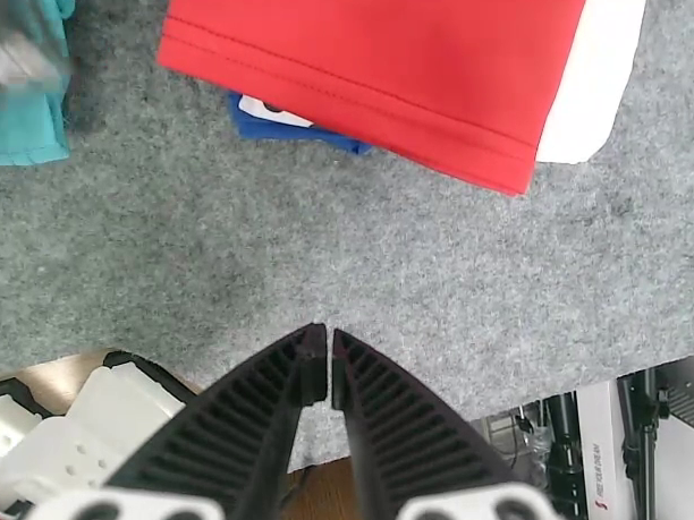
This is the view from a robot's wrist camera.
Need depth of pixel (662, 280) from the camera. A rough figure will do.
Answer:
28 centimetres.
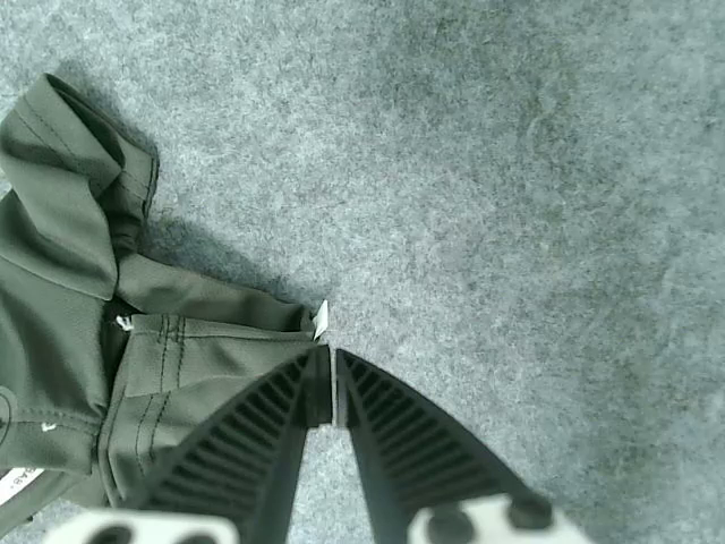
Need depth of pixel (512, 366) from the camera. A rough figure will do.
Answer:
23 centimetres.
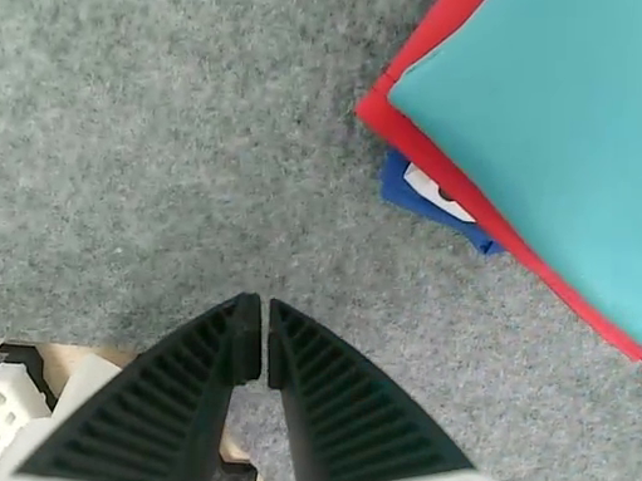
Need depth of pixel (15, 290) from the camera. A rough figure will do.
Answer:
22 centimetres.
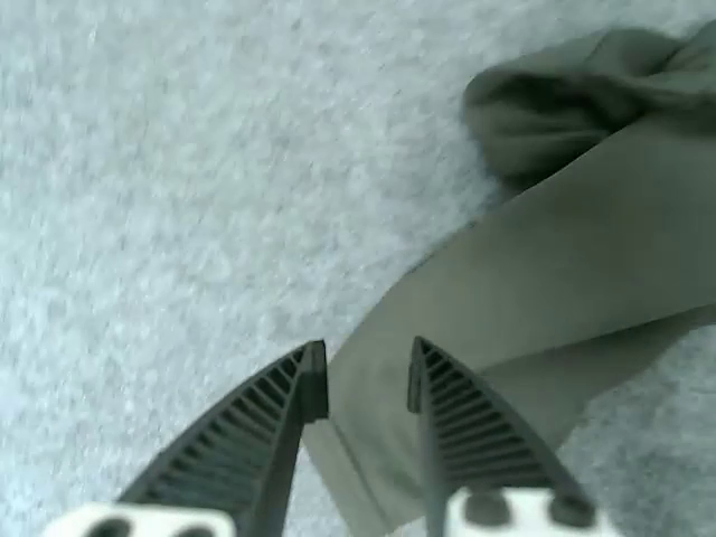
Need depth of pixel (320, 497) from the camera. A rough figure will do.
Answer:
27 centimetres.
